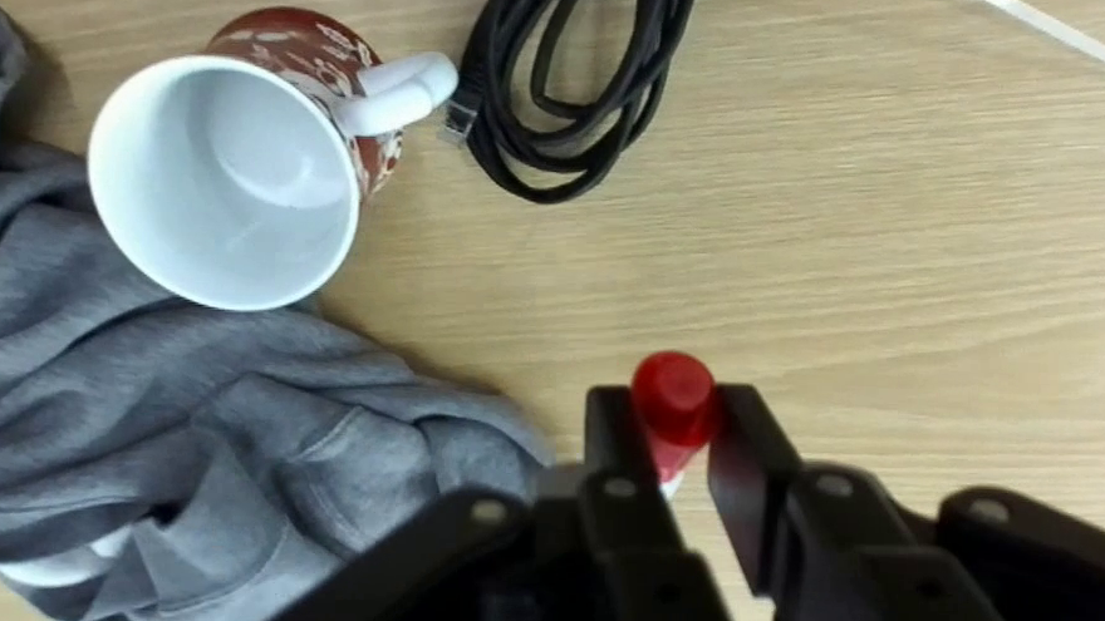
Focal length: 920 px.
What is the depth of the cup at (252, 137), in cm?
36.8
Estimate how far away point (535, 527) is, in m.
0.125
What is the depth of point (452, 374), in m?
0.452
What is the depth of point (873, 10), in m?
0.358
